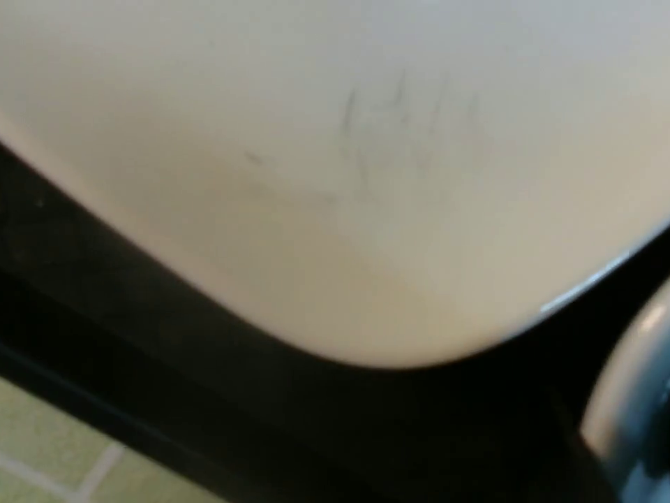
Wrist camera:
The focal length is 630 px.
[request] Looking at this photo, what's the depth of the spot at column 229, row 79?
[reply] 0.105 meters
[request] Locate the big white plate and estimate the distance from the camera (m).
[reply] column 373, row 175, 0.107 meters
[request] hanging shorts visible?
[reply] no
